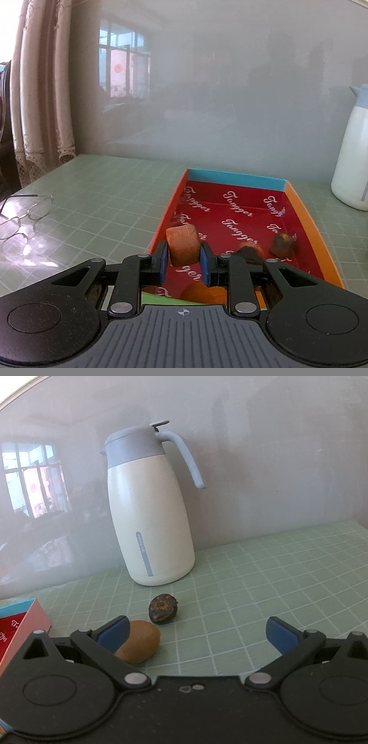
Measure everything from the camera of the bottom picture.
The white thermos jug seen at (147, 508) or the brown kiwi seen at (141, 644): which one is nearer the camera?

The brown kiwi is the nearer one.

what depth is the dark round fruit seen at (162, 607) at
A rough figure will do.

27 centimetres, roughly.

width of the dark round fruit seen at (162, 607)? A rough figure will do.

Somewhere near 4 centimetres.

